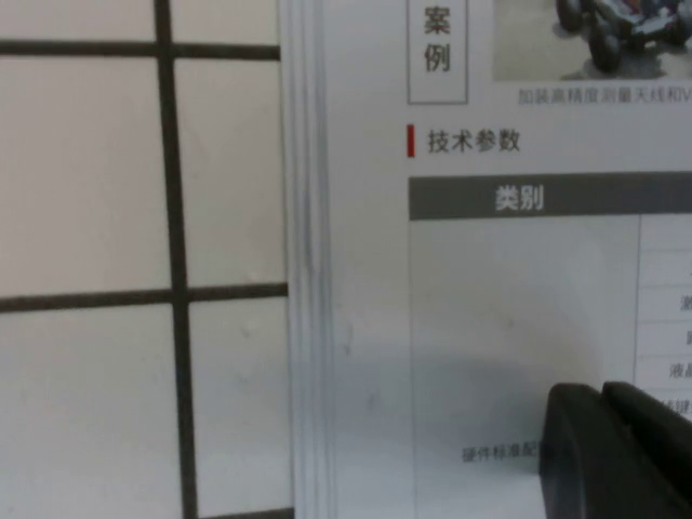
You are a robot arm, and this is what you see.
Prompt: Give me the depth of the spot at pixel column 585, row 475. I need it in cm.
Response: About 8.4 centimeters from the camera.

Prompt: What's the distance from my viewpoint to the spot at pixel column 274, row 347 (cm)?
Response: Close to 12.4 centimeters.

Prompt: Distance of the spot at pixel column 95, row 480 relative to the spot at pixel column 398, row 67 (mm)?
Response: I'd say 98 millimeters.

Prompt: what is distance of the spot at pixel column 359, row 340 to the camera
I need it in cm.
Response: 12.2 centimeters or so.

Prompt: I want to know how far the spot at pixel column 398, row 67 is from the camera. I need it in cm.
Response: The spot at pixel column 398, row 67 sits about 12.6 centimeters away.

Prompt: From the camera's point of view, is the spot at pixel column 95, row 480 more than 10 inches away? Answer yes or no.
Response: No

